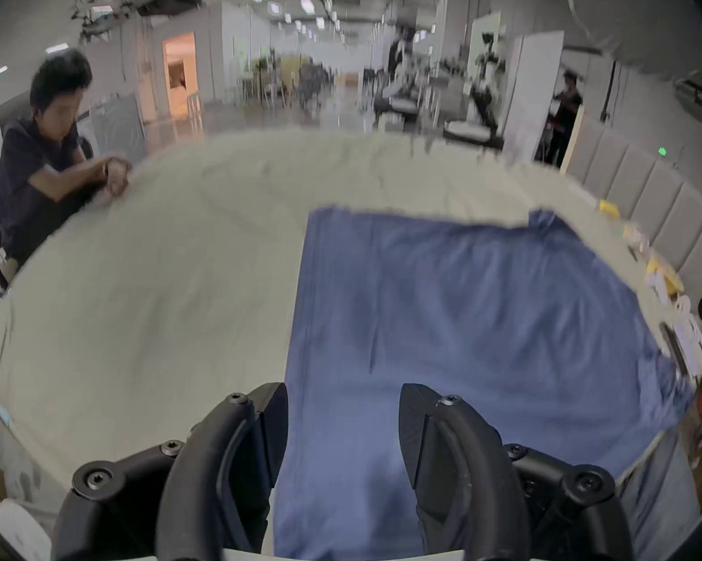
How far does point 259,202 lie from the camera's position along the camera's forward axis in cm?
44.0

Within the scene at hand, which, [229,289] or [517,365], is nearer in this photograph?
[517,365]

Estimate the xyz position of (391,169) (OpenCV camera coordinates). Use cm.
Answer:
(10.4, -27.9, 59.7)

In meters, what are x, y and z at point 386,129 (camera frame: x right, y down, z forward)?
(0.475, -1.980, 2.943)

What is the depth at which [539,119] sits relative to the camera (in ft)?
6.194

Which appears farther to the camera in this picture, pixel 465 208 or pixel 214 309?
pixel 465 208

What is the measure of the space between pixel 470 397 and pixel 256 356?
8.42 inches

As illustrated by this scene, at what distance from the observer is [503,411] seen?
20.4 cm

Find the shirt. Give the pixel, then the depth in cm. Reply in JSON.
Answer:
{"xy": [449, 339], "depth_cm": 26.3}

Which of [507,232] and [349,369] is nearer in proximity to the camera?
[349,369]

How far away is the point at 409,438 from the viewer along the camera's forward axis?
0.311 ft

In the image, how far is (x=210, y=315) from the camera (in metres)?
0.261

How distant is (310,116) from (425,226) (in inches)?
169.20

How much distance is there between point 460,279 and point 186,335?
350 millimetres

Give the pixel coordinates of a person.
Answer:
(45, 155)

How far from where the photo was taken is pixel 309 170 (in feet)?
1.842

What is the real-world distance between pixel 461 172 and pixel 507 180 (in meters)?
0.179

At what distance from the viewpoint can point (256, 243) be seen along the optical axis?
35.4 centimetres

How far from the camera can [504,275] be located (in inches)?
13.59
